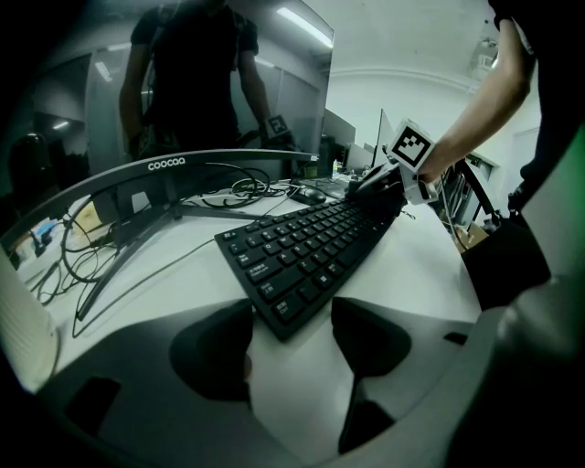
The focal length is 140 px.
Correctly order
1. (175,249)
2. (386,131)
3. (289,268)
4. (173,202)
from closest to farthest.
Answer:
(289,268)
(175,249)
(173,202)
(386,131)

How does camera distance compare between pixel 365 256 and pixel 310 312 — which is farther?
pixel 365 256

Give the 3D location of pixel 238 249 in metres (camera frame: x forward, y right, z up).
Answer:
(0.134, -0.056, -0.018)

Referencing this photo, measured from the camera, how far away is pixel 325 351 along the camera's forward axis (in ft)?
0.258

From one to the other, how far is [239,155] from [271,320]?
0.687ft

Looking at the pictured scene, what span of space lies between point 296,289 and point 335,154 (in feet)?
2.453

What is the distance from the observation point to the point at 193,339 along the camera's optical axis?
35 mm

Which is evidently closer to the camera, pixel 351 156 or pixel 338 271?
pixel 338 271

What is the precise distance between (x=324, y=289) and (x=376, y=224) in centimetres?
18.2

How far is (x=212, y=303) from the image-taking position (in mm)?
102

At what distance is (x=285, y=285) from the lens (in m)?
0.106

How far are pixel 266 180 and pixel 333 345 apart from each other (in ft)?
1.574

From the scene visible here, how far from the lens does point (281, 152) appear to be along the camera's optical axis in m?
0.235

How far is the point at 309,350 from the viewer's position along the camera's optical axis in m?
0.079

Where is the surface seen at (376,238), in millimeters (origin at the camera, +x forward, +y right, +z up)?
(190, 125, -8)

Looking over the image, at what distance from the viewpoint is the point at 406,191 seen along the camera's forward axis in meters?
0.221

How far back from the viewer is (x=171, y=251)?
146 mm
